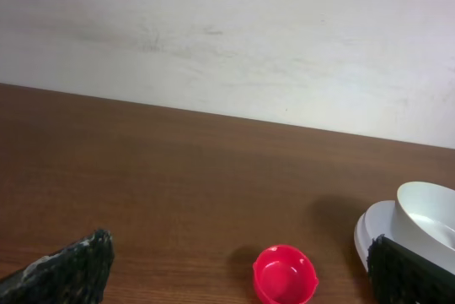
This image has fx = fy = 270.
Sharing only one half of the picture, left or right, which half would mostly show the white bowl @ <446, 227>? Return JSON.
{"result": "right"}
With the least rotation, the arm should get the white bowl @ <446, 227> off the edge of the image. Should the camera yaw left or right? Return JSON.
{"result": "left"}
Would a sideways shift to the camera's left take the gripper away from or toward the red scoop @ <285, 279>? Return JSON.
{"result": "away from"}
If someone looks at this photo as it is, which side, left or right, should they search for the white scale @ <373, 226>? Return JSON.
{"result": "right"}
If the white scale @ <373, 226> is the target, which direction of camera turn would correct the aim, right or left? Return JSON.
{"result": "right"}
